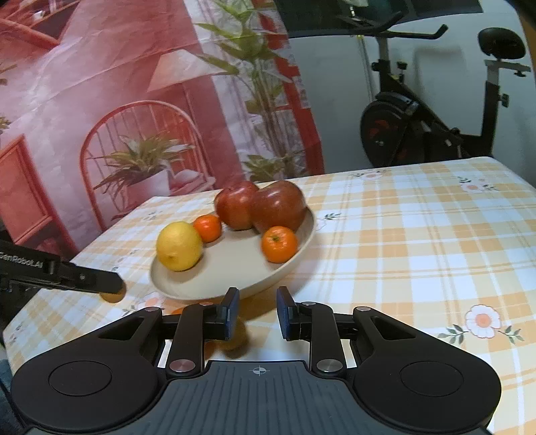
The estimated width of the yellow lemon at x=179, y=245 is five centimetres.
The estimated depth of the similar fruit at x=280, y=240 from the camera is twenty-three centimetres.
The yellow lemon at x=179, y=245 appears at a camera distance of twenty-six centimetres.
